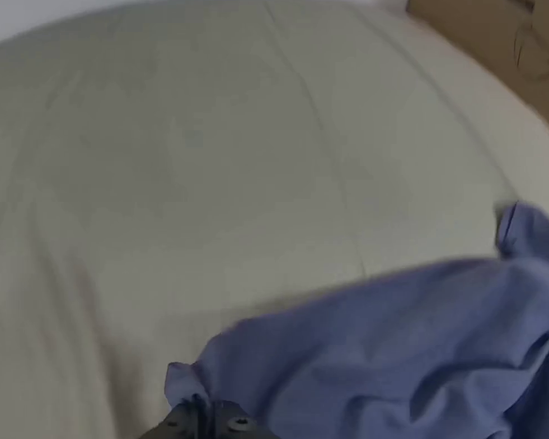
is pixel (268, 354) closer than 7 cm to the camera -> No
What distance is pixel (465, 368) from the camera at? Round it. Reply in plain English. -> The depth is 16 cm.
Is pixel (363, 233) farther from the camera than pixel (336, 341)? -> Yes
From the viewpoint of this shot, is pixel (80, 170) under 10 cm away? -> No
Depth to pixel (165, 126), please. Round it. Reply in plain English. -> Pixel (165, 126) sits about 27 cm away.
Estimate the distance from the camera to pixel (359, 95). Round it. Reply in plain English. -> Roughly 35 cm.
